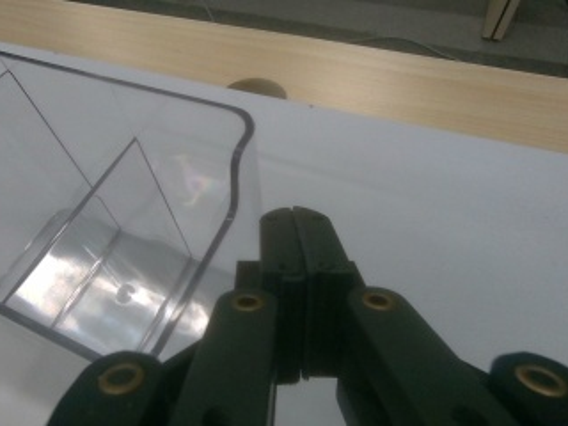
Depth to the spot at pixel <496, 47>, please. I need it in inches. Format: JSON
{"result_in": 54.3}
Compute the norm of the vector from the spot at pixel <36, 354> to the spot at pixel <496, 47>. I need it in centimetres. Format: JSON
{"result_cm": 161.2}
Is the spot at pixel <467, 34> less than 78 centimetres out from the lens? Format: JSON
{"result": false}
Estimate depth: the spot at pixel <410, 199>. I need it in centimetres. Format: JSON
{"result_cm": 19.9}
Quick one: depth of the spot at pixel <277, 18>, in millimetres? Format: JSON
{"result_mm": 1523}
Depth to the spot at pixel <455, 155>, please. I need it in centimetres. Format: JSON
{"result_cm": 21.4}
